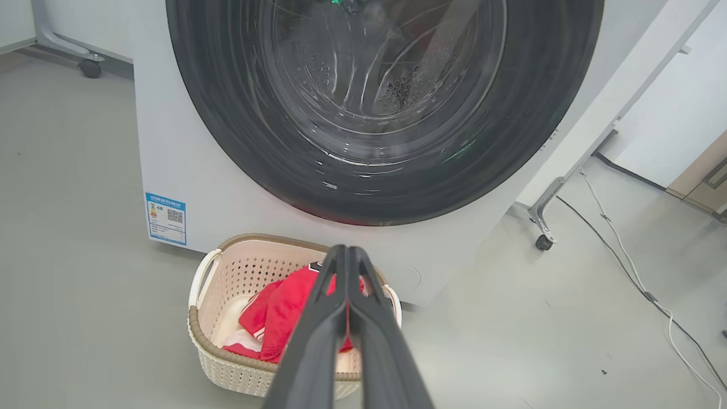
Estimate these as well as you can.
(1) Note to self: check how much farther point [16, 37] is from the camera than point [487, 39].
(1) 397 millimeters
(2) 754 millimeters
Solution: (1) 397 millimeters
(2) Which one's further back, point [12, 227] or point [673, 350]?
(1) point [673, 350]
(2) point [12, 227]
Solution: (1) point [673, 350]
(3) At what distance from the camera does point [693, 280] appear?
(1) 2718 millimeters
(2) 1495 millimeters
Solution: (2) 1495 millimeters
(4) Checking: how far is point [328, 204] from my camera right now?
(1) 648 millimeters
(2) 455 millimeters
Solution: (2) 455 millimeters
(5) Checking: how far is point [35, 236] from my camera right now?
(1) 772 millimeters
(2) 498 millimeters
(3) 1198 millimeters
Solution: (2) 498 millimeters
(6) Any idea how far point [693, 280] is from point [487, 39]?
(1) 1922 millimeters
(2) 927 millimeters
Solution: (1) 1922 millimeters
